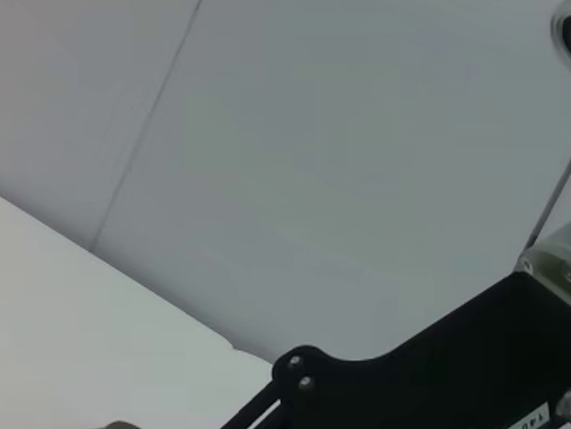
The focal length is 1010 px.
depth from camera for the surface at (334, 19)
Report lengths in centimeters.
I'd estimate 91.9 cm.
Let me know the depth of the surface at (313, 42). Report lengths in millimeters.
Maybe 926 mm.
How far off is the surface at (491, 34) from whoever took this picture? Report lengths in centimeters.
About 86.2 cm from the camera.
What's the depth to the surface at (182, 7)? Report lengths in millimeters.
I'd estimate 983 mm.
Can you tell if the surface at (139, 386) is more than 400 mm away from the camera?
Yes
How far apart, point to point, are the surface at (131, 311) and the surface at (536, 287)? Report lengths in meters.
Straight line: 0.568 m.
